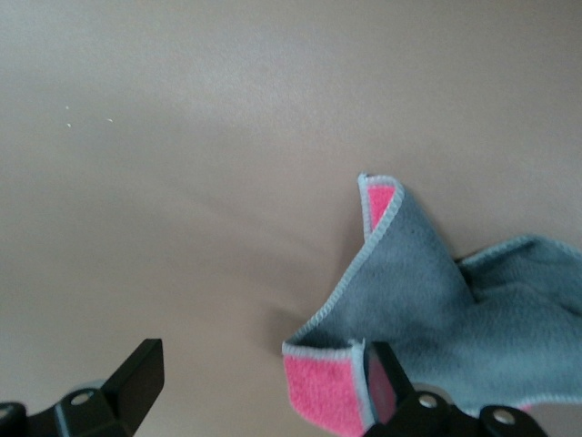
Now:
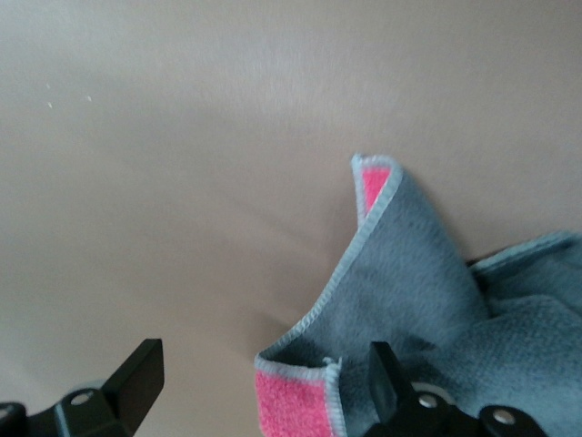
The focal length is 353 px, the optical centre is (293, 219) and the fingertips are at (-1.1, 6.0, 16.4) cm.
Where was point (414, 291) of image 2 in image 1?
[414, 286]
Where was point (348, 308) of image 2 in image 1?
[358, 302]
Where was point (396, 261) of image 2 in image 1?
[400, 262]
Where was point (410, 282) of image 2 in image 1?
[411, 279]
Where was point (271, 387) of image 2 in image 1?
[302, 367]
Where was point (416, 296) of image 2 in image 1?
[416, 289]
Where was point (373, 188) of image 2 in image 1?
[377, 201]
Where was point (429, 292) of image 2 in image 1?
[428, 286]
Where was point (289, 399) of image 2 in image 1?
[319, 376]
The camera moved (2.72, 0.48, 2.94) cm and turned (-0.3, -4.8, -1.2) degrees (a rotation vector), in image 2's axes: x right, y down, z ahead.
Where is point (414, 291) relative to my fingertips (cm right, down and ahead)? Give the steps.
Match in image 1: (414, 286)
Lens distortion: small
Corrected for the turn = (414, 286) rotated by (0.3, 4.8, 1.2) degrees = (446, 289)
Parallax in x = 446 - 414 = 32 px
Pixels from centre = 446 - 293 = 153 px
Depth = (focal length * move right - pixels from centre * move ahead) / parallax = (353 * 2.72 - 153 * 2.94) / 32 = (960.16 - 449.82) / 32 = 510.34 / 32 = 15.9 cm
Right of the camera = (x - centre x) * depth / focal length = (414 - 293) * 15.9 / 353 = 5.5 cm
Down from the camera = (y - centre y) * depth / focal length = (291 - 219) * 15.9 / 353 = 3.2 cm
From the fingertips = (right, down, depth) - fingertips = (5.5, 3.2, 15.9) - (-1.1, 6.0, 16.4) = (6.6, -2.8, -0.5) cm
If I closed now, would that point be between the fingertips? no
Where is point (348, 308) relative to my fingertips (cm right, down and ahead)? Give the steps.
Match in image 1: (358, 302)
Lens distortion: small
Corrected for the turn = (358, 302) rotated by (0.3, 4.8, 1.2) degrees = (387, 303)
Parallax in x = 387 - 348 = 39 px
Pixels from centre = 387 - 293 = 94 px
Depth = (focal length * move right - pixels from centre * move ahead) / parallax = (353 * 2.72 - 94 * 2.94) / 39 = (960.16 - 276.36) / 39 = 683.8 / 39 = 17.5 cm
Right of the camera = (x - centre x) * depth / focal length = (348 - 293) * 17.5 / 353 = 2.7 cm
Down from the camera = (y - centre y) * depth / focal length = (308 - 219) * 17.5 / 353 = 4.4 cm
From the fingertips = (right, down, depth) - fingertips = (2.7, 4.4, 17.5) - (-1.1, 6.0, 16.4) = (3.8, -1.6, 1.1) cm
If I closed now, would that point be between the fingertips? maybe
